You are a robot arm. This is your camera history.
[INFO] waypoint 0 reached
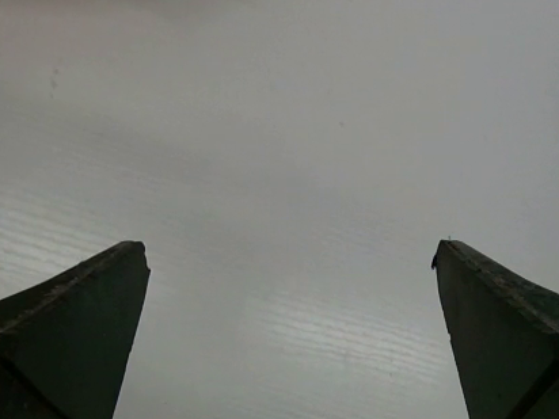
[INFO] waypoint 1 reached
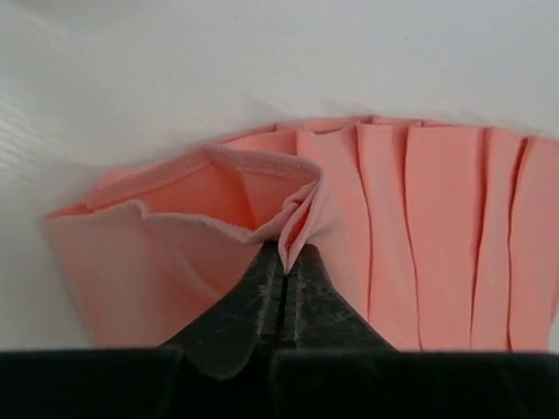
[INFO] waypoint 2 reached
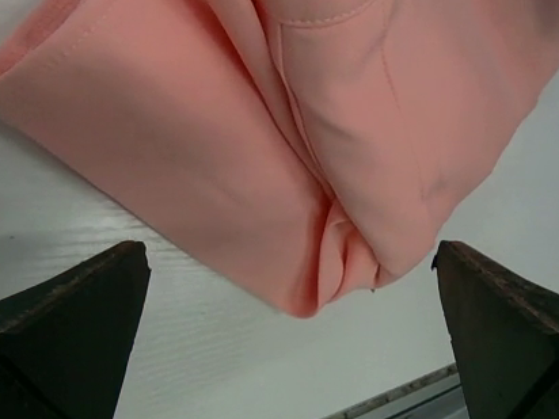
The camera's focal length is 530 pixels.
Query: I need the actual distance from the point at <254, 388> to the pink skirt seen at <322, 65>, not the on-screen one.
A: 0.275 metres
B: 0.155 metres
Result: B
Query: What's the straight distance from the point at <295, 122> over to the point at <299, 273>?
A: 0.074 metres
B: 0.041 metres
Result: A
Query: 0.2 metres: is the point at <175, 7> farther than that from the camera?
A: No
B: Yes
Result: A
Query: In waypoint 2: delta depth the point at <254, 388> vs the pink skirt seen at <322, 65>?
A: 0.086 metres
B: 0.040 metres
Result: A
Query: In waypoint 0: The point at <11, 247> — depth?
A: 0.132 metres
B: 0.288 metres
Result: B
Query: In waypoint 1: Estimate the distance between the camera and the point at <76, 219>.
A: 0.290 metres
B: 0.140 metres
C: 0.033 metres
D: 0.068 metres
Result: A
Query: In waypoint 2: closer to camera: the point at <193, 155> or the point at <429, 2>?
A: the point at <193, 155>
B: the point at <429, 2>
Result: A
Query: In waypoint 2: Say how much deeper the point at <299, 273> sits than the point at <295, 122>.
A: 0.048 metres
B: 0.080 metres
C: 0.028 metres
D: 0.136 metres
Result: A
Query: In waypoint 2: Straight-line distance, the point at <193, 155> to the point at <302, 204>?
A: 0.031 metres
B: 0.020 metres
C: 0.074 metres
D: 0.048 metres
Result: D
